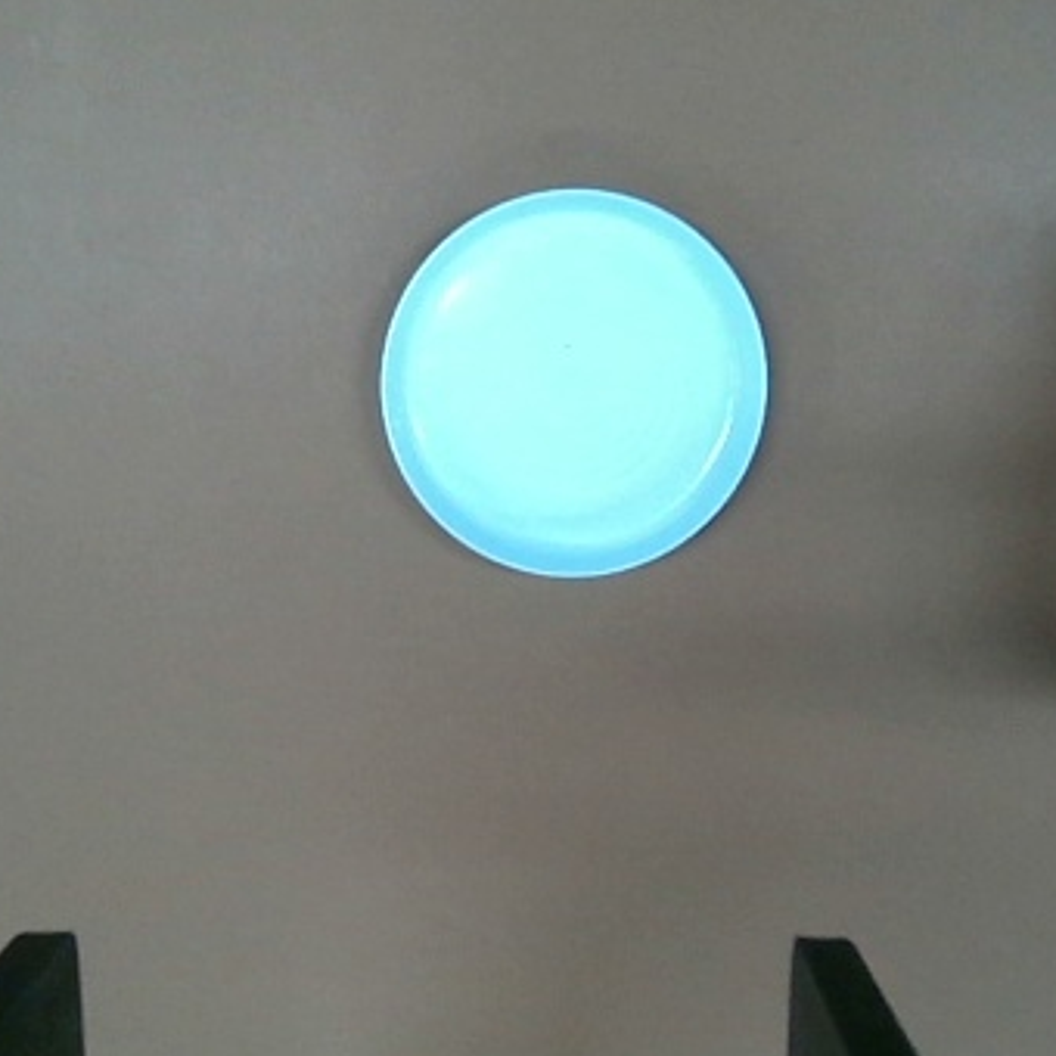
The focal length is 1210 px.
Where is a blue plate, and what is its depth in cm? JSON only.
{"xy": [573, 358], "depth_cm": 59.1}
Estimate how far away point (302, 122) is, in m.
0.58
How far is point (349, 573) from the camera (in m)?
0.62
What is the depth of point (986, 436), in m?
0.60
